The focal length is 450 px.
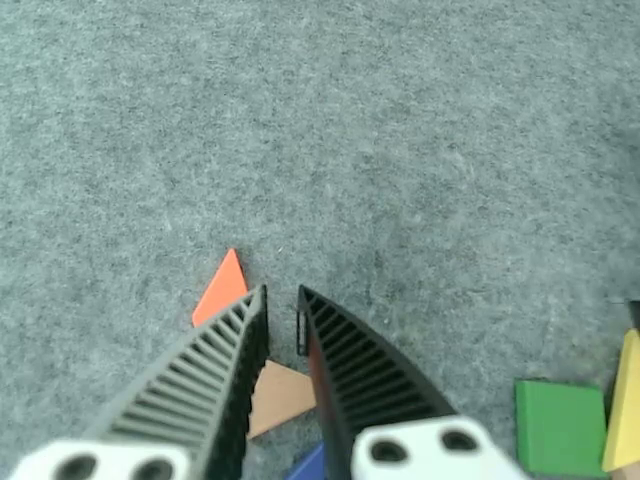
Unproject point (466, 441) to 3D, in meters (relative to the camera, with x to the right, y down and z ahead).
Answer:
(0.025, 0.034, 0.077)

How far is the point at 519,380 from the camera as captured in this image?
0.20m

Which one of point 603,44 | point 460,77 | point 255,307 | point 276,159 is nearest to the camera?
point 255,307

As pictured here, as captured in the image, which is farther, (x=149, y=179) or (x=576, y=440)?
(x=149, y=179)

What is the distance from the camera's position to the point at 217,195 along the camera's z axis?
0.707 feet

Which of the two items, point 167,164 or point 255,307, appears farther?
point 167,164

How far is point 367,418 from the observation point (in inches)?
3.30

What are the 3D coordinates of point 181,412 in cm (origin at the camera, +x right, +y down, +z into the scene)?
(-2.6, 3.2, 8.5)

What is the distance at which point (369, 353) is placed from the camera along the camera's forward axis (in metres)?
0.10

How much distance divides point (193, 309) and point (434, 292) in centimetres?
10.9

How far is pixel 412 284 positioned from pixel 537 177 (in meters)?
0.10

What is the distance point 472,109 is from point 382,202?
0.274ft

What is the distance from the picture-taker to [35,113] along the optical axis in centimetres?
22.0

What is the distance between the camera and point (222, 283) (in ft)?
0.62

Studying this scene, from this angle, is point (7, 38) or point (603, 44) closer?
point (7, 38)

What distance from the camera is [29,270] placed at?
192 millimetres

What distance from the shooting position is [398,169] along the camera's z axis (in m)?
0.23

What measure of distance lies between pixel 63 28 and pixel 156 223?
0.13 m

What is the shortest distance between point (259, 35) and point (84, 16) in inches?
3.74

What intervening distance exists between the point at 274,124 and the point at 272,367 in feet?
0.41

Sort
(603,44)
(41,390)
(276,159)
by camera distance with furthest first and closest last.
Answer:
1. (603,44)
2. (276,159)
3. (41,390)

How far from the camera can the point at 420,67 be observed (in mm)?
263

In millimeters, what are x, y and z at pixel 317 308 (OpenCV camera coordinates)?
(0, 19, 127)
